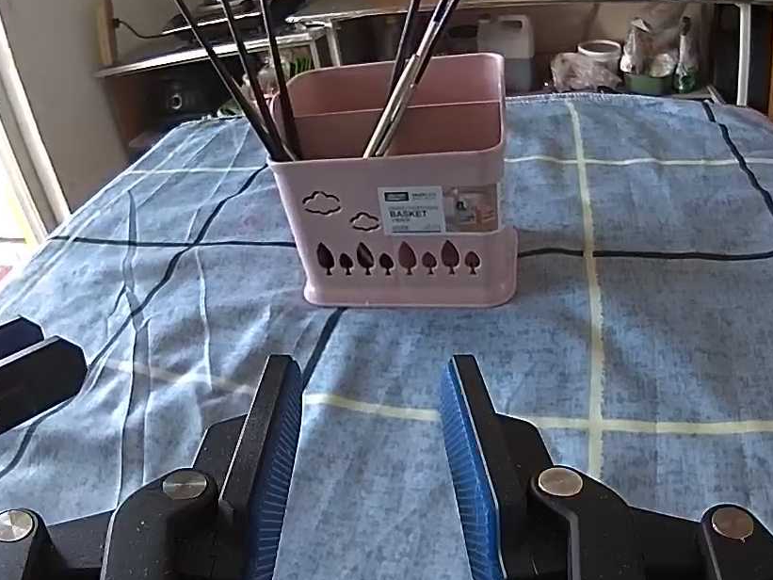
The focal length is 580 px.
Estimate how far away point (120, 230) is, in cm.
55.5
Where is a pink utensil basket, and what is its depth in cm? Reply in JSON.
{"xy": [403, 199], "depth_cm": 34.8}
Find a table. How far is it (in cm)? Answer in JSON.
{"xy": [747, 349], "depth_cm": 27.9}
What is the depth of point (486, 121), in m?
0.35
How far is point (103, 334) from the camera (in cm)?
40.9
